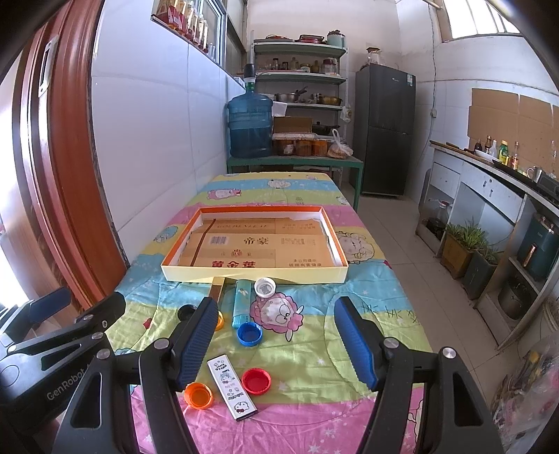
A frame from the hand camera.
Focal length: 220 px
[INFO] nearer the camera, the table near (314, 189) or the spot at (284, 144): The table near (314, 189)
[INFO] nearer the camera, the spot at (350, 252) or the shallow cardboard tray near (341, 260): The shallow cardboard tray near (341, 260)
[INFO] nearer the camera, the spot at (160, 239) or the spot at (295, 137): The spot at (160, 239)
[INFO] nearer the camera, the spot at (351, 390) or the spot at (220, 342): The spot at (351, 390)
